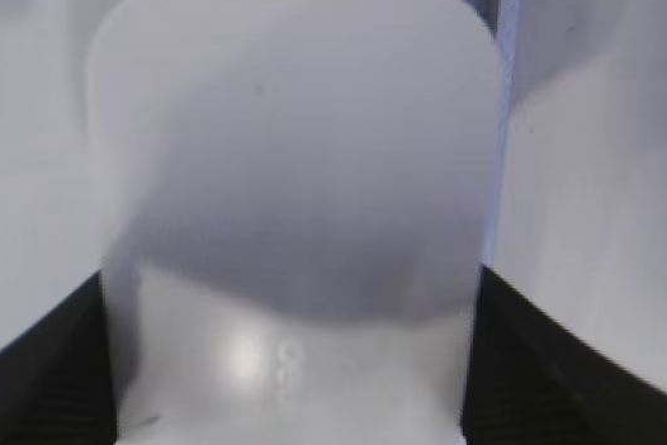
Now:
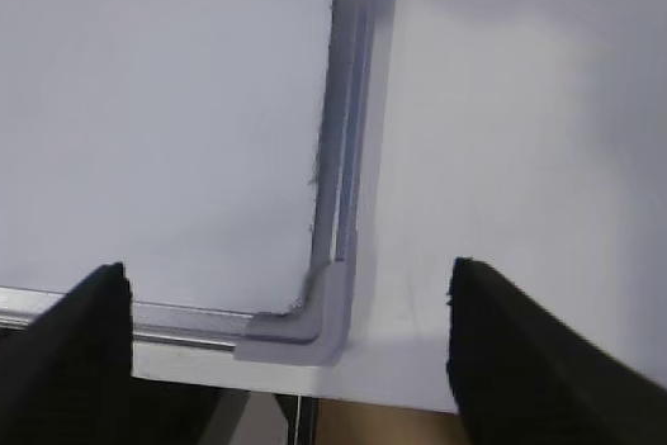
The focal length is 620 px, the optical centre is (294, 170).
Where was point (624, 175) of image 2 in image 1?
out of view
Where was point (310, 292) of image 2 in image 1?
out of view
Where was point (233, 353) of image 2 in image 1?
out of view
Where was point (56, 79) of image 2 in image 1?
out of view
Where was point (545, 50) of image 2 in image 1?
out of view
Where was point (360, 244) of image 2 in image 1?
out of view
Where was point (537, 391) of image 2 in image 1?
on the gripper
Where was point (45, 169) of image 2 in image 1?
out of view
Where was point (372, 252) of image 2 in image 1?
out of view
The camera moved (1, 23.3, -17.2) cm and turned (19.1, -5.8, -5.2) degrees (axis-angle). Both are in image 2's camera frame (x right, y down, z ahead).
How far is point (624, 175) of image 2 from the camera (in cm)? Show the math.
Same point in image 1: out of view, so can't triangulate
Depth ≈ 29.5 cm
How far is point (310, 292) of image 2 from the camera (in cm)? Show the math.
Same point in image 1: out of view, so can't triangulate
Depth ≈ 28.7 cm
